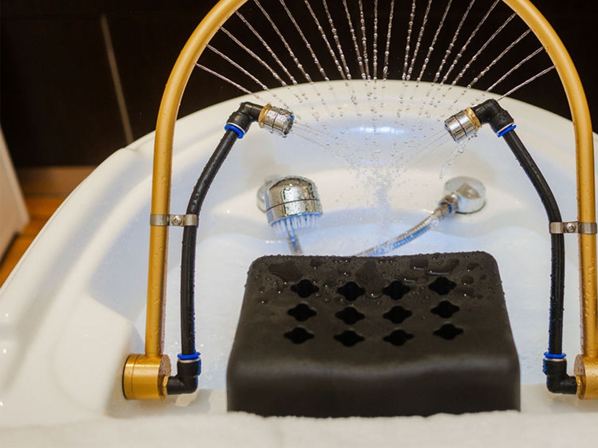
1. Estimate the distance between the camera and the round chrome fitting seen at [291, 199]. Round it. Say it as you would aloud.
one hundred twenty-seven centimetres
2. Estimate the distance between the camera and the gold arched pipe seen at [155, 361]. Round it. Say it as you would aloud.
one hundred seven centimetres
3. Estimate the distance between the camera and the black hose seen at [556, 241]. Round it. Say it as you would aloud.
one hundred eight centimetres
